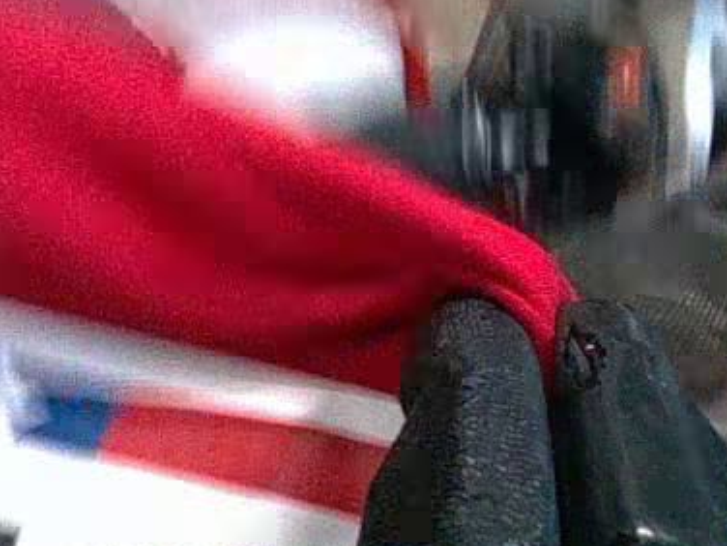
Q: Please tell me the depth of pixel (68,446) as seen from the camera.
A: roughly 141 millimeters
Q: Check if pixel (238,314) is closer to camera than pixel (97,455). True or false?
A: true
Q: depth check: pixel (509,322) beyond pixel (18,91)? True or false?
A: false
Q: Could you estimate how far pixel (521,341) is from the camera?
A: roughly 77 millimeters
